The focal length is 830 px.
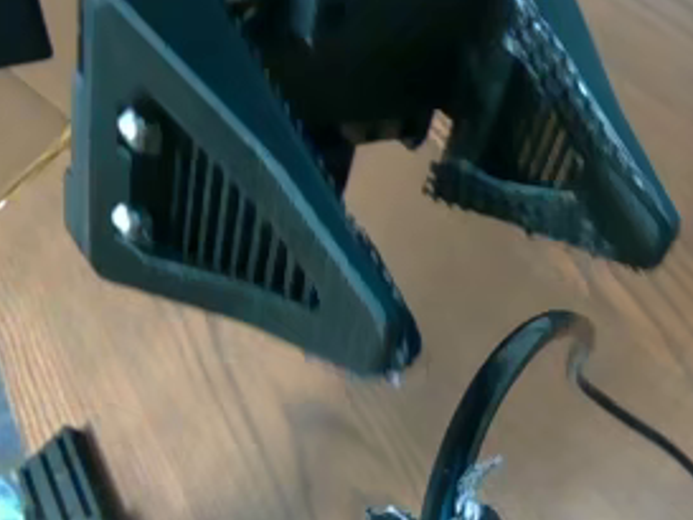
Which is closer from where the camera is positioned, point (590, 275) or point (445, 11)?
point (445, 11)

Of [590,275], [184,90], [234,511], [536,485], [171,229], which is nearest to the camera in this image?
[184,90]

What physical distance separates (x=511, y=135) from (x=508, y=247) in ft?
1.317

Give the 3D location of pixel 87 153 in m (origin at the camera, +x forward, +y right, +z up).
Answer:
(0.162, -0.049, 0.020)

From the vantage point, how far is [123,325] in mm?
778

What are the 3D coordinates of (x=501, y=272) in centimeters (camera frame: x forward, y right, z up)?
(60.0, 11.5, -0.9)

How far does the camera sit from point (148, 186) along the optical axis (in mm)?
165

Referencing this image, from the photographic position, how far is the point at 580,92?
186mm

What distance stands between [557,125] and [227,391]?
52.1cm

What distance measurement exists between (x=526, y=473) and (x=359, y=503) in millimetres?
122

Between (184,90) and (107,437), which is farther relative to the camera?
(107,437)

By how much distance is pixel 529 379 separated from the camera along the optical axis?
0.549m

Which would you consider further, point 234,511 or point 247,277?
point 234,511

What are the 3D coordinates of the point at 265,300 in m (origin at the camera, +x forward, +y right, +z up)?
(0.155, -0.015, -0.008)

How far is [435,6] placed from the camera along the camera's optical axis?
199 mm

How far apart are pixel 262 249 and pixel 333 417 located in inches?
18.62

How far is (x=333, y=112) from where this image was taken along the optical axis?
0.208 m

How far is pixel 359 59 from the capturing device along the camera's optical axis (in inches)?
7.83

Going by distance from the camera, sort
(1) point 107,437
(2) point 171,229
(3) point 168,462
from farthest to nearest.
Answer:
(1) point 107,437 → (3) point 168,462 → (2) point 171,229

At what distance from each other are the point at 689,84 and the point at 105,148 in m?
0.538

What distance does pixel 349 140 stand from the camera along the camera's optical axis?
21.8 cm

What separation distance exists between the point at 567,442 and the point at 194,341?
0.345 m

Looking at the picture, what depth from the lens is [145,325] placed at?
0.762 meters
